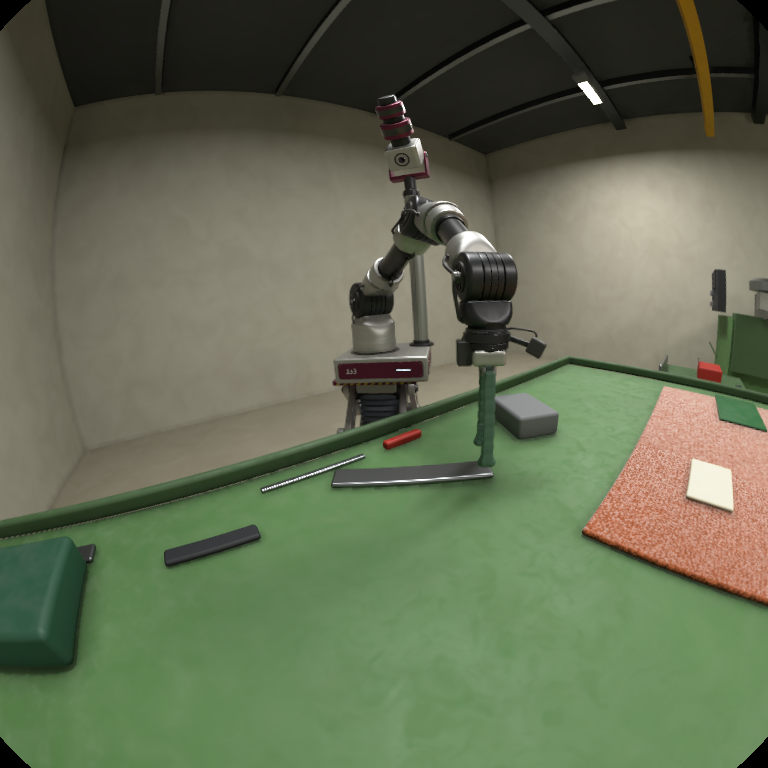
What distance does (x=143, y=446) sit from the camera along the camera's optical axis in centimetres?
260.2

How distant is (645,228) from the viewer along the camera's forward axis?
3.218 m

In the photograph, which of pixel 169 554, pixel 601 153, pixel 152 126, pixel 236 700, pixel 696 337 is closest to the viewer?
pixel 236 700

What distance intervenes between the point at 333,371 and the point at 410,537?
3912 millimetres

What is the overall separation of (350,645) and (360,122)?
17.668 ft

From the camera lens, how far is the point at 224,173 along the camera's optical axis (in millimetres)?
2811

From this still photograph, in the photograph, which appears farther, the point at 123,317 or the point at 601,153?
the point at 601,153

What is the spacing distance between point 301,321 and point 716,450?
3940 millimetres

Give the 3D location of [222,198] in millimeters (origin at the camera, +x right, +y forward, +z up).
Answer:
(-1885, 2890, 2166)

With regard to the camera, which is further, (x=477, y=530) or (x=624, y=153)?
(x=624, y=153)

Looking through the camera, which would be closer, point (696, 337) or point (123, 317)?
point (123, 317)

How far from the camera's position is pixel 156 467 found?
2.191 meters

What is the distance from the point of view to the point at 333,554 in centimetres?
33.3

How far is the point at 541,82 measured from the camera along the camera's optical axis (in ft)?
8.075

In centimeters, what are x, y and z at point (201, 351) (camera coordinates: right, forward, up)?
(-207.3, 314.9, 36.9)

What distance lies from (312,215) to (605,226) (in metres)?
4.546

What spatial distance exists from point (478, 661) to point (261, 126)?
15.539 ft

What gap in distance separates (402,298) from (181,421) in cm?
349.1

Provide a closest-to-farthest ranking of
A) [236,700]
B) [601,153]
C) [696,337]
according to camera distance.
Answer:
[236,700] → [696,337] → [601,153]

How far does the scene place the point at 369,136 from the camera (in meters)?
3.730

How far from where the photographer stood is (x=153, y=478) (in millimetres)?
2011

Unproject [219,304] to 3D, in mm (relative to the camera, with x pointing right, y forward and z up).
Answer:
(-1875, 3172, 906)

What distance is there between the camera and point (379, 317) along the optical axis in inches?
39.64
